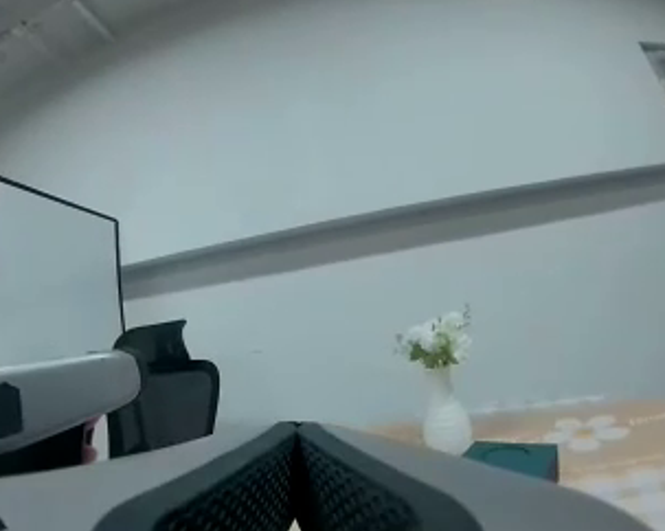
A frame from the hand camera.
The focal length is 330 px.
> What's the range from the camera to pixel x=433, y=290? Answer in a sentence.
That's 1.43 m.
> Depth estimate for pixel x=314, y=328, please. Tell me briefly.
1.46 m.
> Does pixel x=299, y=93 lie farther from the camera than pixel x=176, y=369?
yes
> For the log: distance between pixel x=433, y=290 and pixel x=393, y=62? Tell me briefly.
1.09 m
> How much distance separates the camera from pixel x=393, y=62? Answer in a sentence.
Its depth is about 1.44 m.
